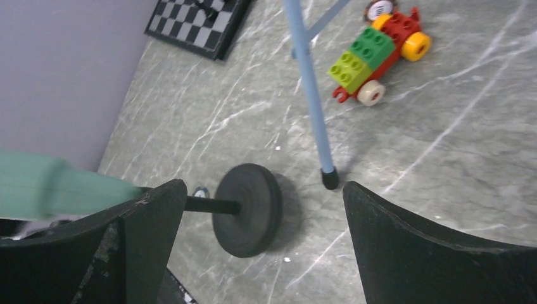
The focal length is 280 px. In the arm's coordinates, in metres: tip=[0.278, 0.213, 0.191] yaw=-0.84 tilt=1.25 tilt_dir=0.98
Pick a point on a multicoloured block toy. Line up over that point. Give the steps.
Multicoloured block toy: at (392, 39)
Where the gripper would land: (370, 209)
Gap right in the image ~ 0.050 m
Gap up in the image ~ 0.167 m
Image right, in the arm's axes = (cos(yaw), sin(yaw)) = (cos(-0.84), sin(-0.84)) = (0.667, -0.745)
Image up, in the arm's axes = (-sin(yaw), cos(yaw)) = (0.745, 0.667)
Move = gap right * image right + gap up * image up = 0.050 * (0.667, -0.745) + 0.167 * (0.745, 0.667) = (0.158, 0.074) m
Target = tip + move = (0.278, 0.213) + (0.158, 0.074) = (0.436, 0.287) m
Length of the move = sqrt(0.158**2 + 0.074**2) = 0.174 m
Lined up before the move (within 0.02 m)? 0.174 >= 0.02, so no
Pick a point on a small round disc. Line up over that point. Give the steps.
Small round disc: at (245, 230)
Where the gripper would land: (370, 209)
Gap right in the image ~ -0.134 m
Gap up in the image ~ -0.021 m
Image right, in the arm's axes = (cos(yaw), sin(yaw)) = (cos(-0.84), sin(-0.84)) = (0.667, -0.745)
Image up, in the arm's axes = (-sin(yaw), cos(yaw)) = (0.745, 0.667)
Move = gap right * image right + gap up * image up = -0.134 * (0.667, -0.745) + (-0.021) * (0.745, 0.667) = (-0.105, 0.086) m
Target = tip + move = (0.278, 0.213) + (-0.105, 0.086) = (0.173, 0.299) m
Length of the move = sqrt((-0.105)**2 + 0.086**2) = 0.136 m
Lined up before the move (within 0.02 m)? 0.136 >= 0.02, so no
